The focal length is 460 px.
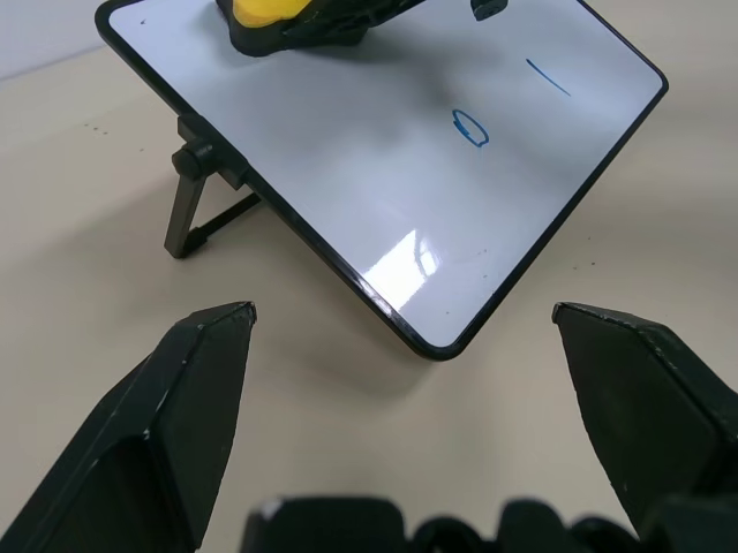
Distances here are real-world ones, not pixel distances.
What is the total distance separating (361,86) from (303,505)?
0.596ft

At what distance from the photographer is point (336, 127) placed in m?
0.184

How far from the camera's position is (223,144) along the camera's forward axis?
162 millimetres

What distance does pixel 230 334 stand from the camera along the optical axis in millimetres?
86

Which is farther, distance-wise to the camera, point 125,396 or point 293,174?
point 293,174

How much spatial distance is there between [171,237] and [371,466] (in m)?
0.140

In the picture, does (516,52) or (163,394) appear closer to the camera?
(163,394)

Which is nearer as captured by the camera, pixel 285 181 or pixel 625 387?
pixel 625 387

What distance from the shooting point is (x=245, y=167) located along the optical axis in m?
0.161

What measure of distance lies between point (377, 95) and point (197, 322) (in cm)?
15.2

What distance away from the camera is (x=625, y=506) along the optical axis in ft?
0.248

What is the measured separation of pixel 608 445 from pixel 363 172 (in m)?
0.133

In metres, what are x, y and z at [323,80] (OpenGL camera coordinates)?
(-0.019, 0.083, -0.190)

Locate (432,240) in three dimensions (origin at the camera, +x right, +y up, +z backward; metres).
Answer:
(0.025, 0.015, -0.182)

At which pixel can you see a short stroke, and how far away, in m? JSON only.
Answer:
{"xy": [548, 78], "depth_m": 0.246}

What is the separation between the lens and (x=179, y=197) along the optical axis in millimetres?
187

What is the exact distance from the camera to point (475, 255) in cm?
18.5

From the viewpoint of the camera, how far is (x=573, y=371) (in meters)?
0.095
